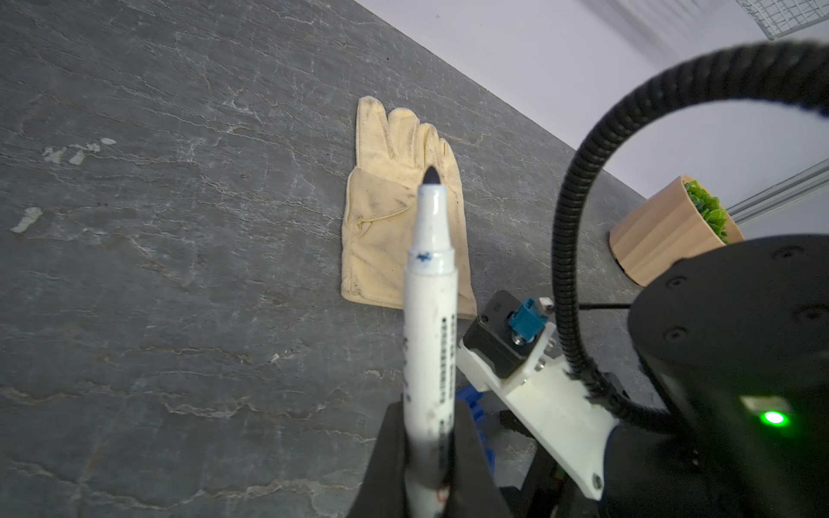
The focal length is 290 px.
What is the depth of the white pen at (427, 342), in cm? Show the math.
Actual span ~ 1.2 cm
Edge pixels: (404, 342), (456, 343)
Span in pixels = sqrt((456 - 404)**2 + (343 - 342)**2) = 52 px
Depth = focal length * actual span / span in pixels = 290 * 1.2 / 52 = 6.7 cm
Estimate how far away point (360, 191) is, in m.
0.280
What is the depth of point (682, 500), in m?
0.116
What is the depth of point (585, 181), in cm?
8.7
